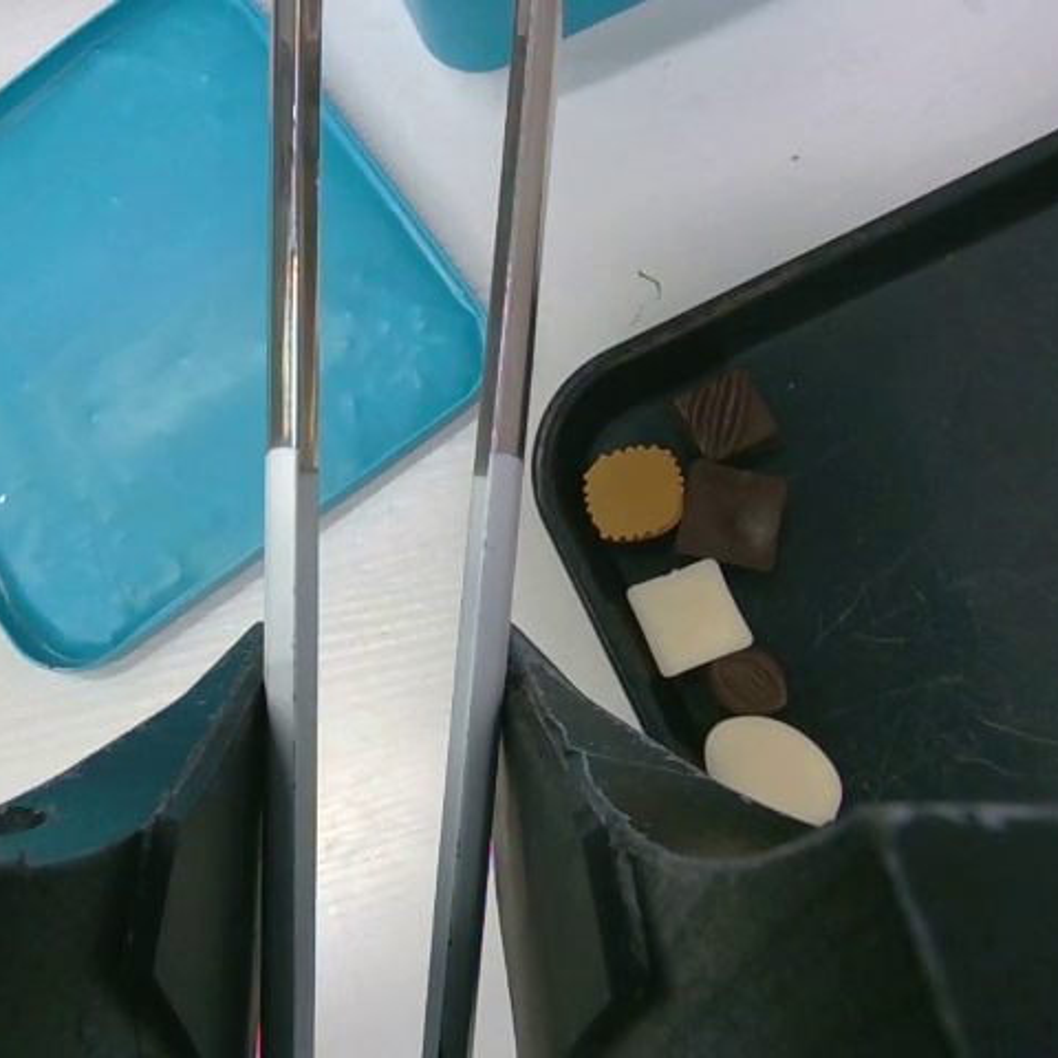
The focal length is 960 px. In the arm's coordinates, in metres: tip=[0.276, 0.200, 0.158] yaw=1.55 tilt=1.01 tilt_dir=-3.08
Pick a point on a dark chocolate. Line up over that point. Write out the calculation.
Dark chocolate: pixel (732, 497)
Going straight down, the gripper lands at: (450, 641)
Error right in the image ≈ 0.082 m
Error up in the image ≈ 0.041 m
Image right, in the arm's axes = (cos(yaw), sin(yaw)) = (cos(1.55), sin(1.55)) = (0.021, 1.000)
Image up, in the arm's axes = (-sin(yaw), cos(yaw)) = (-1.000, 0.021)
Move = error right × image right + error up × image up = 0.082 × (0.021, 1.000) + 0.041 × (-1.000, 0.021) = (-0.039, 0.083) m
Goal = tip + move = (0.276, 0.200) + (-0.039, 0.083) = (0.237, 0.283) m
Length of the move = √((-0.039)² + 0.083²) = 0.092 m
Lined up before moving (within 0.02 m)? 0.092 ≥ 0.02, so no
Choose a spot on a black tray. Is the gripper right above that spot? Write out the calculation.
Black tray: pixel (1039, 611)
Going straight down, the gripper lands at: (450, 641)
Error right in the image ≈ 0.170 m
Error up in the image ≈ 0.009 m
Image right, in the arm's axes = (cos(yaw), sin(yaw)) = (cos(1.55), sin(1.55)) = (0.021, 1.000)
Image up, in the arm's axes = (-sin(yaw), cos(yaw)) = (-1.000, 0.021)
Move = error right × image right + error up × image up = 0.170 × (0.021, 1.000) + 0.009 × (-1.000, 0.021) = (-0.005, 0.170) m
Goal = tip + move = (0.276, 0.200) + (-0.005, 0.170) = (0.271, 0.370) m
Length of the move = √((-0.005)² + 0.170²) = 0.170 m
Lined up (within 0.02 m)? 0.170 ≥ 0.02, so no
